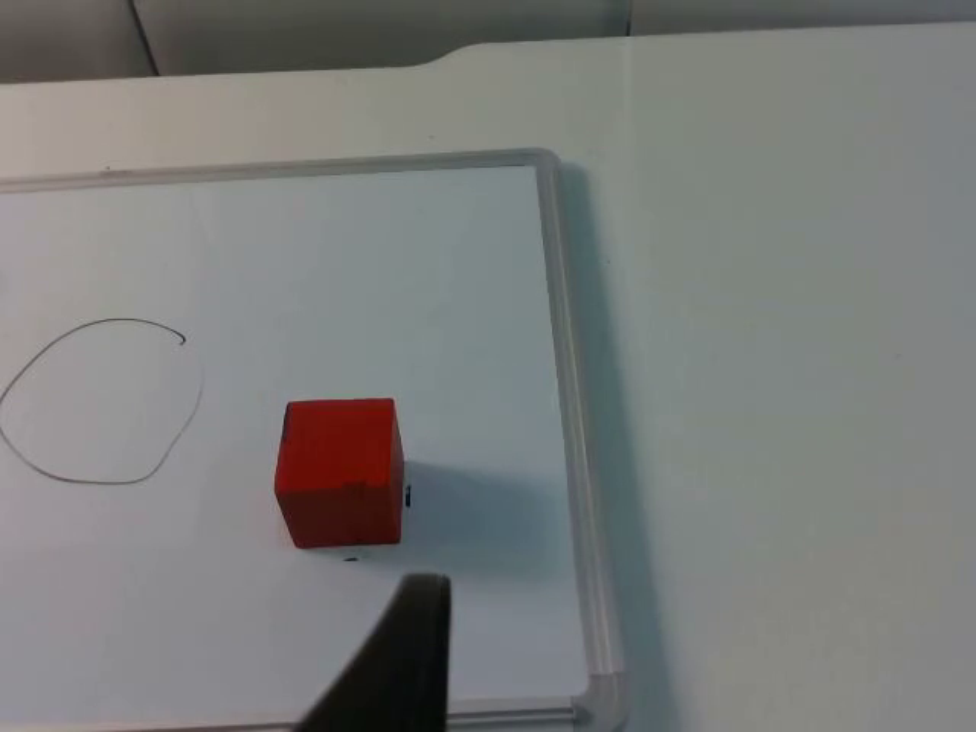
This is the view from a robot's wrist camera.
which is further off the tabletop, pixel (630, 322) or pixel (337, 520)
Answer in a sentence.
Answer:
Pixel (337, 520) is higher.
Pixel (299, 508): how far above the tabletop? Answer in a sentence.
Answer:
It's 4 cm up.
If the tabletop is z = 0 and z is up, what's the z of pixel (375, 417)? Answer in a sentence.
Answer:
It's 6 cm up.
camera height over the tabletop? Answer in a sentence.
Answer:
The camera is at 38 cm.
